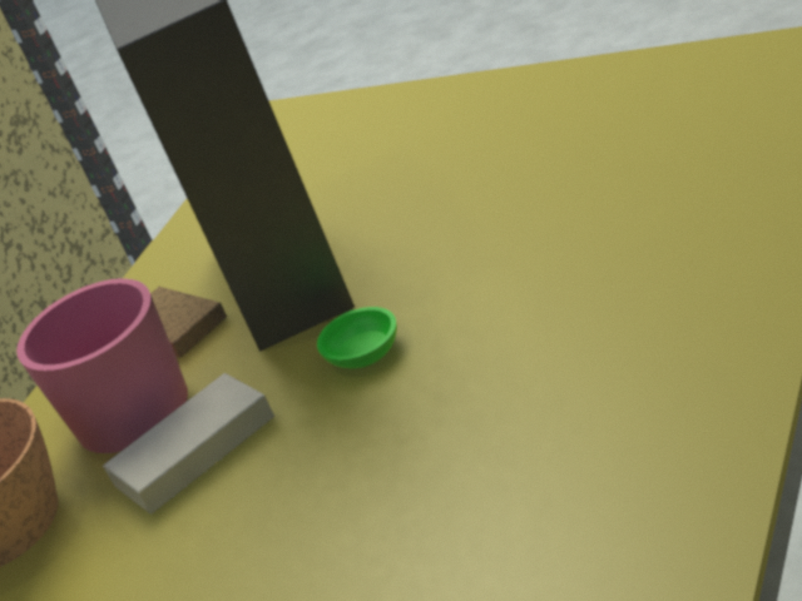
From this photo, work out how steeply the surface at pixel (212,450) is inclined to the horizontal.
90 deg
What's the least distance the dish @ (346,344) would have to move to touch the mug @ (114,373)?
94 mm
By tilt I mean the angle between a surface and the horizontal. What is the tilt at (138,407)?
85 deg
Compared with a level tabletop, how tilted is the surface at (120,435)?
85 deg
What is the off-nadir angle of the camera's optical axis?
58 deg
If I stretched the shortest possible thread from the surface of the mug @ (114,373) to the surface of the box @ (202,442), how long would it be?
16 mm
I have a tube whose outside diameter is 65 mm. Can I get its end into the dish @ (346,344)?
Nope
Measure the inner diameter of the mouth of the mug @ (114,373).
83 mm
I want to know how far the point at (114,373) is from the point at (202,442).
72 mm
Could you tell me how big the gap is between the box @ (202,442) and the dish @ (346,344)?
46 mm
